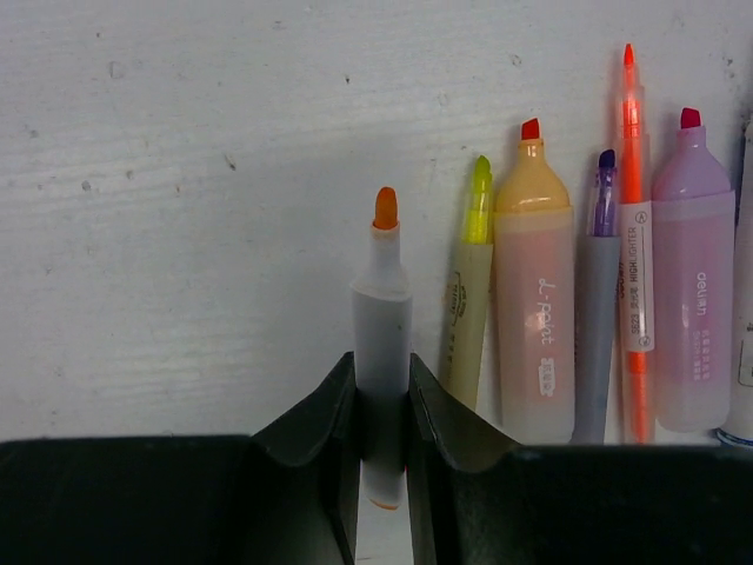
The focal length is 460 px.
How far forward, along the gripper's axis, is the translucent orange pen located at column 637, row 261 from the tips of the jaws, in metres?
Roughly 0.016 metres ahead of the tips.
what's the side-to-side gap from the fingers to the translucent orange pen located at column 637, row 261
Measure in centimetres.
That's 7.9 centimetres right.
